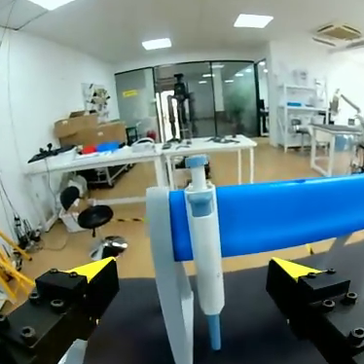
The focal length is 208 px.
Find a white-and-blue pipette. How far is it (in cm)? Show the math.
Pixel: (207, 253)
Opposite edges: (192, 254), (220, 251)
Span in the image = sqrt((220 - 192)**2 + (254 - 251)**2) = 28 px
True span ~ 2.3 cm
Depth = focal length * true span / span in the image = 208 * 2.3 / 28 = 17.1 cm
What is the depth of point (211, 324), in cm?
18.0
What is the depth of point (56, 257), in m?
1.55
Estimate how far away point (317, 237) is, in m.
0.19
